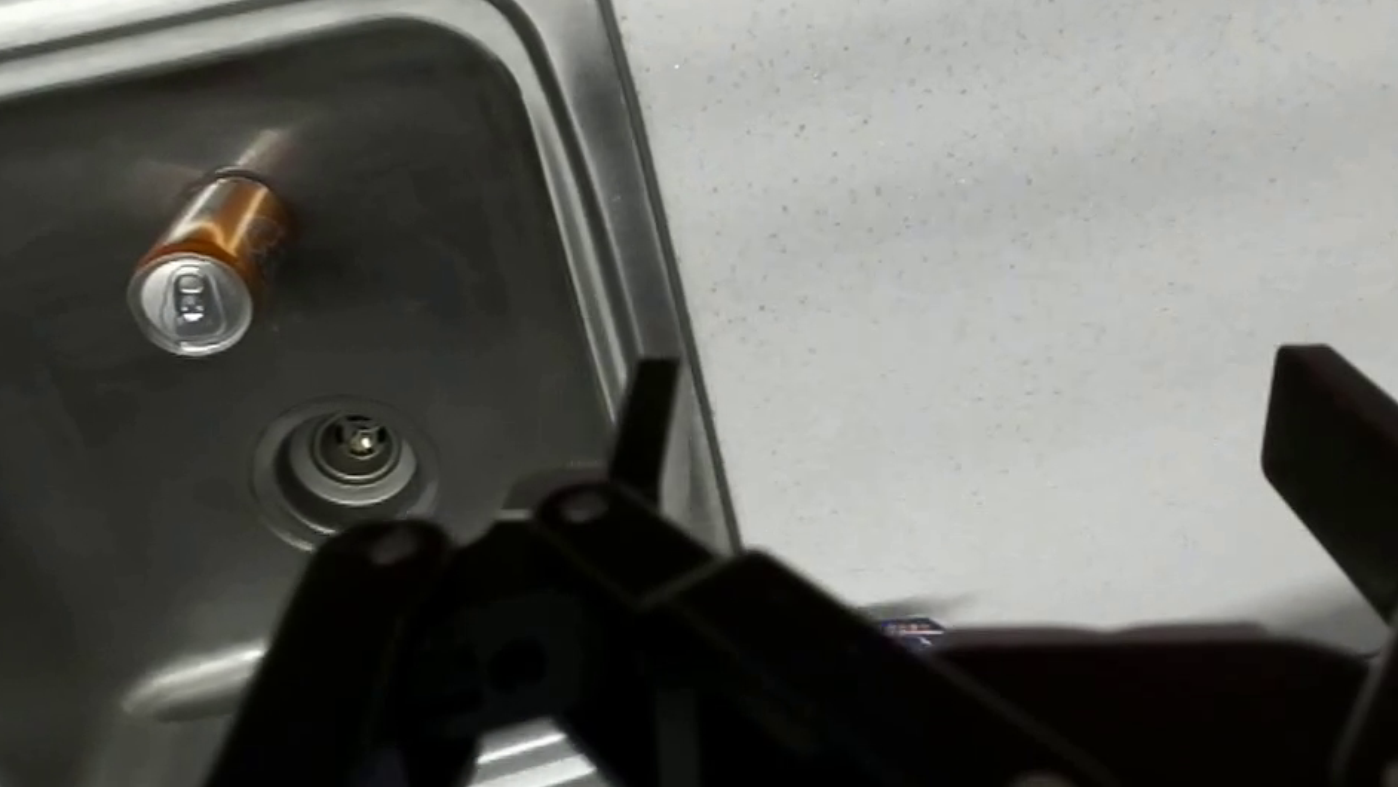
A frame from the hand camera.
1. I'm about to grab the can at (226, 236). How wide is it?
52 mm
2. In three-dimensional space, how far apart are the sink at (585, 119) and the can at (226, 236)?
202 mm
